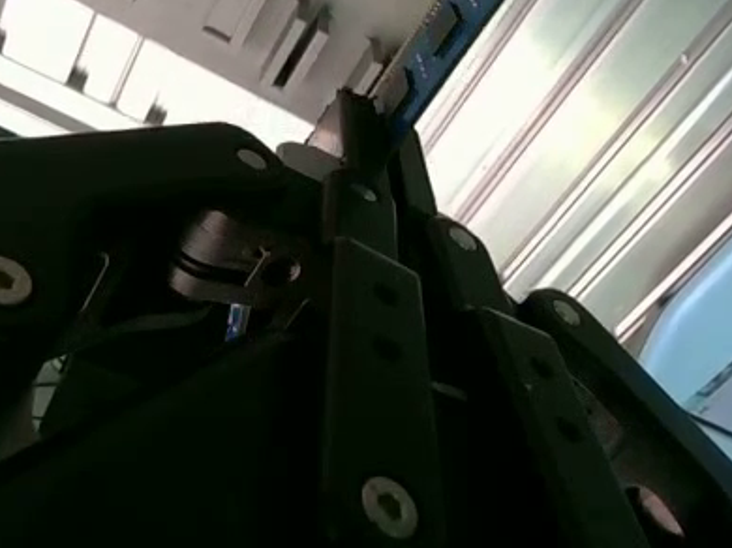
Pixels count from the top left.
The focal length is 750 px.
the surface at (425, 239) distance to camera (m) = 0.13
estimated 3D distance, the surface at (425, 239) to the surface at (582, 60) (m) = 0.23
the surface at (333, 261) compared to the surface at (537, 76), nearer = surface at (333, 261)
